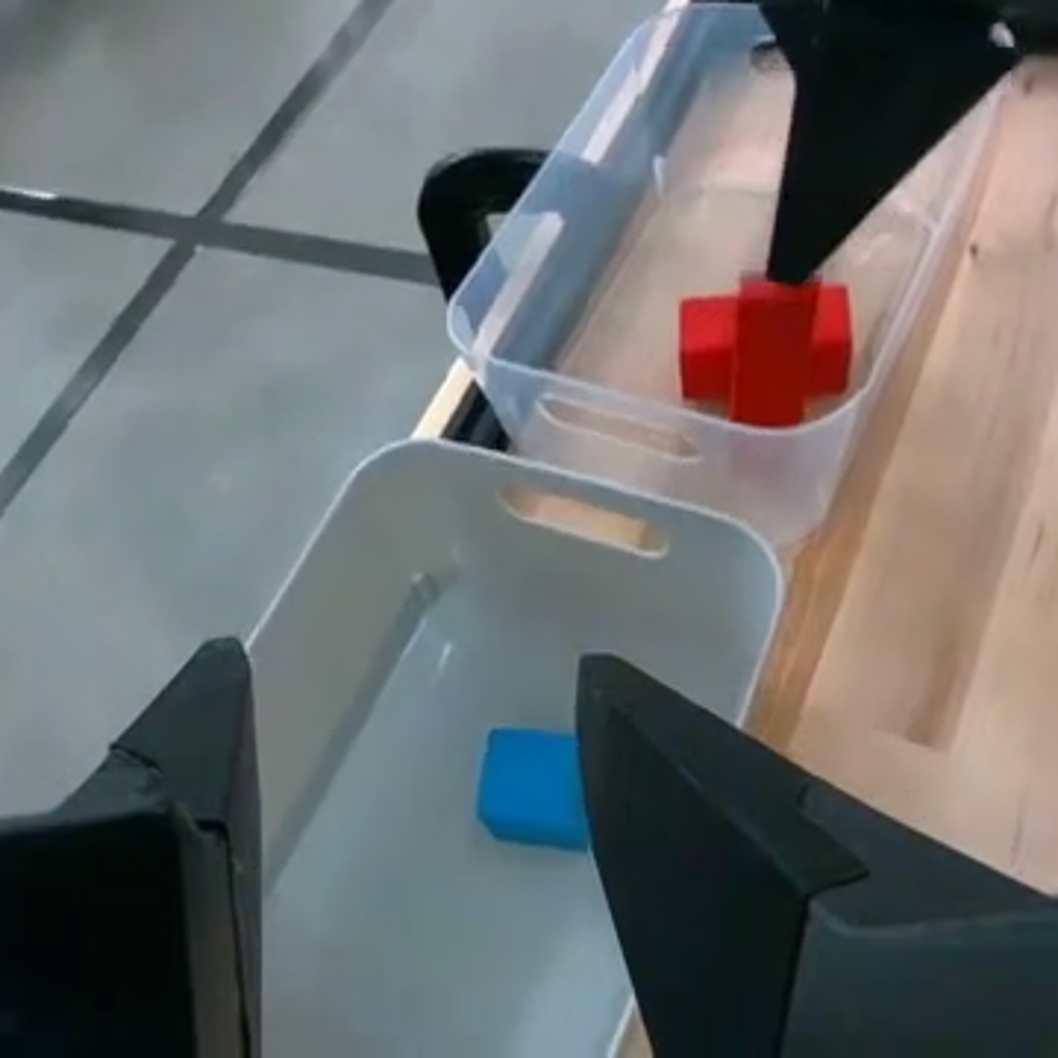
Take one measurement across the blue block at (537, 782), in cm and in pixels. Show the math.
Actual size ≈ 3.3 cm
Endpoints: (531, 842), (543, 734)
Size in pixels = √((543 - 531)² + (842 - 734)²) = 109 px
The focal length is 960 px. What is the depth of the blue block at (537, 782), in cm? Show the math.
Depth = focal length × actual size / size in pixels = 960 × 3.3 / 109 = 29.1 cm
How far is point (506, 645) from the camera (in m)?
0.35
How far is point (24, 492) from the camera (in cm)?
180.7
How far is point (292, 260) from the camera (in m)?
1.93
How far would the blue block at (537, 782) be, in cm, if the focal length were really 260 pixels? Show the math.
Depth = focal length × actual size / size in pixels = 260 × 3.3 / 109 = 7.9 cm
